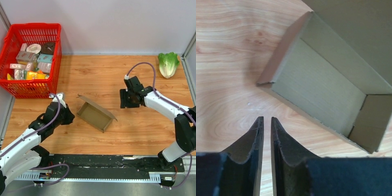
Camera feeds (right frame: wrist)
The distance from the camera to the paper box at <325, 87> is 27.0 centimetres.
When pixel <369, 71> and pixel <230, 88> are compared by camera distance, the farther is pixel <369, 71>.
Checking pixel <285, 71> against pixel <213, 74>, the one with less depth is pixel <213, 74>.
